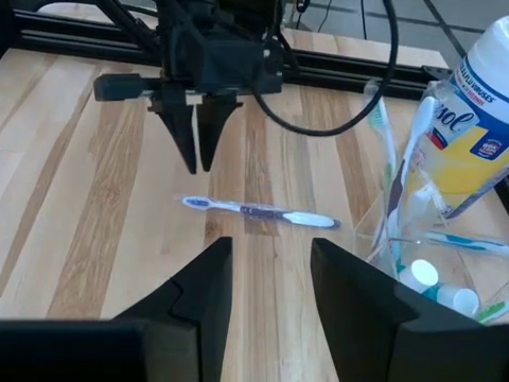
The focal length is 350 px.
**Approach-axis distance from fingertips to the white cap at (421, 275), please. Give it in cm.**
Estimated 13.7 centimeters.

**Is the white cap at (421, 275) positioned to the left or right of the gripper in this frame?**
Confirmed: right.

